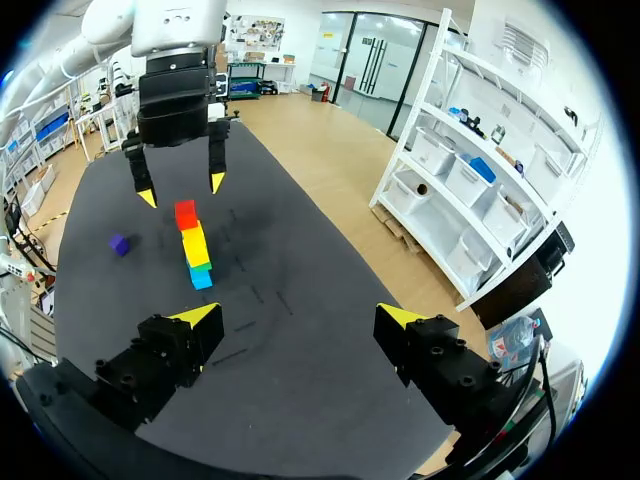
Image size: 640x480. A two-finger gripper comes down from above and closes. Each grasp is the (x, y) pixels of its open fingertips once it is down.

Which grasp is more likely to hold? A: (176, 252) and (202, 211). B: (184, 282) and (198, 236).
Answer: A

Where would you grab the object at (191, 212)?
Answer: [[182, 255], [199, 212]]

